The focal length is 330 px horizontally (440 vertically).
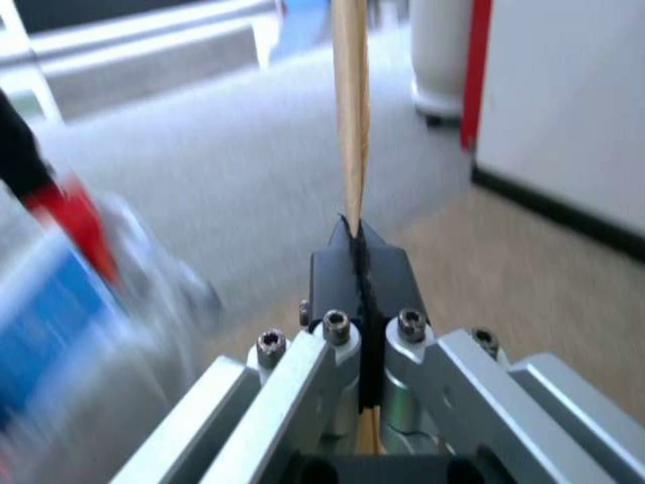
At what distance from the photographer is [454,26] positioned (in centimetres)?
108.5

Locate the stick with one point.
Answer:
(351, 122)

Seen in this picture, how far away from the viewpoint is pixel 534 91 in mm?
758

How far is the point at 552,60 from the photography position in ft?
2.327

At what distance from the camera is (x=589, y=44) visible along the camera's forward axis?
0.645m
